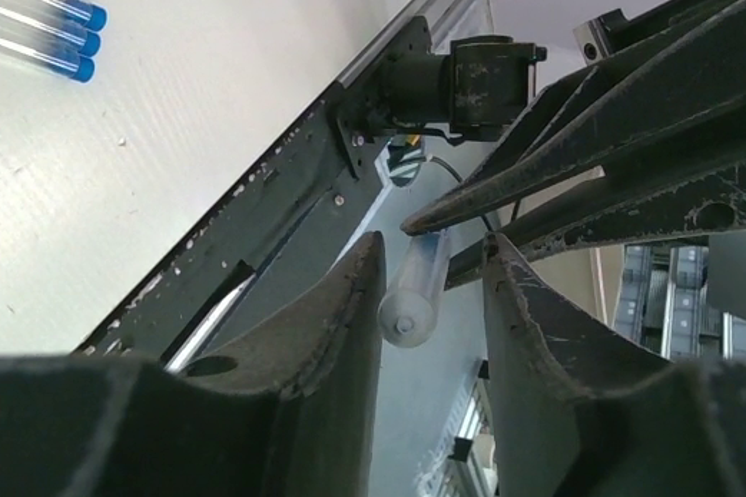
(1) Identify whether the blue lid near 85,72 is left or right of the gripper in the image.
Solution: left
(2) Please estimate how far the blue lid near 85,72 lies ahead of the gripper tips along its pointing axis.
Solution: about 145 mm
